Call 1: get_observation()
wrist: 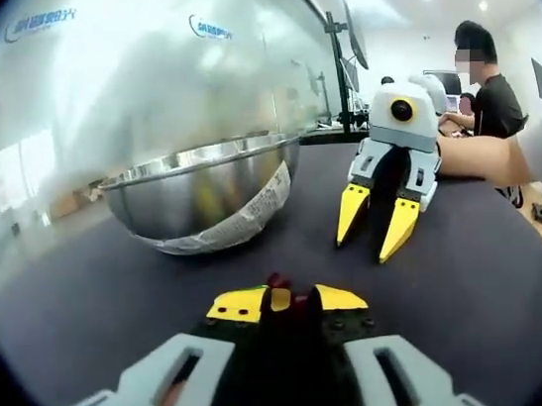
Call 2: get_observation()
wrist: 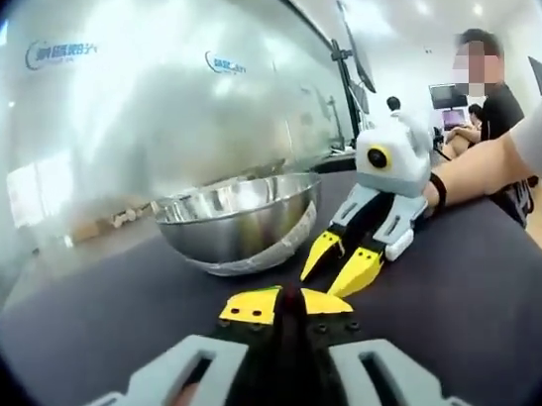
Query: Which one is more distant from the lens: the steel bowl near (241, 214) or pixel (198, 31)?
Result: pixel (198, 31)
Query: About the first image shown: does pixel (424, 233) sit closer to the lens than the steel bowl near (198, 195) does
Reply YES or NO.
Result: NO
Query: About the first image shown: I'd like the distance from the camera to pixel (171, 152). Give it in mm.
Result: 605 millimeters
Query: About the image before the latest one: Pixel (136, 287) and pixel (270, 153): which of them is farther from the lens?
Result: pixel (136, 287)
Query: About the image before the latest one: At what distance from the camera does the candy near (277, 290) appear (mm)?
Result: 128 millimeters
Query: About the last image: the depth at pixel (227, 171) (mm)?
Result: 804 millimeters
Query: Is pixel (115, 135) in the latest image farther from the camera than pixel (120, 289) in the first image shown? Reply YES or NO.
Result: YES
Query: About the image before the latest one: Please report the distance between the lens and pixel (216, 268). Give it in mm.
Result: 172 millimeters
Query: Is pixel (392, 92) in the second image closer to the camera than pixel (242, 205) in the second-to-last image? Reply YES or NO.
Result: NO
